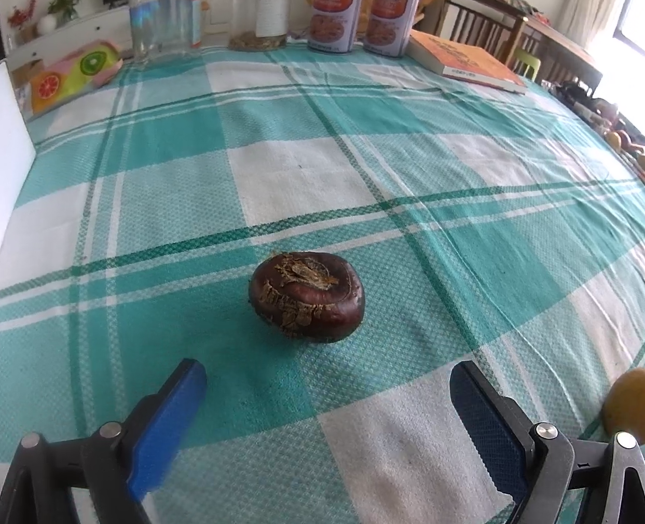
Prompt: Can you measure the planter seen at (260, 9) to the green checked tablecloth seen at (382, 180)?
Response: They're about 30.2 centimeters apart.

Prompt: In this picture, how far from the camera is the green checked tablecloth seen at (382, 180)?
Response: I'd say 20.4 centimeters.

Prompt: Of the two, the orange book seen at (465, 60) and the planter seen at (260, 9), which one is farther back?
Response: The orange book is further away.

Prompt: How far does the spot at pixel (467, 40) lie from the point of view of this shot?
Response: Close to 168.0 centimeters.

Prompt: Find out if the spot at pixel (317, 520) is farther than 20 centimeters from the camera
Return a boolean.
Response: false

